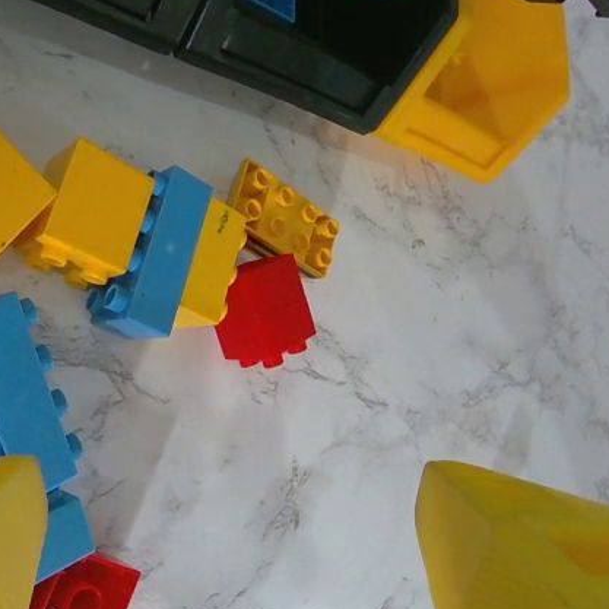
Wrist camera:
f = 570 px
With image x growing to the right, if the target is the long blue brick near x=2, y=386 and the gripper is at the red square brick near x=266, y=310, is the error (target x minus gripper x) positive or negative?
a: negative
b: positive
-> a
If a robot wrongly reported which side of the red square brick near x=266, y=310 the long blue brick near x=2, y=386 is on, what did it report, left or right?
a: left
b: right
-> b
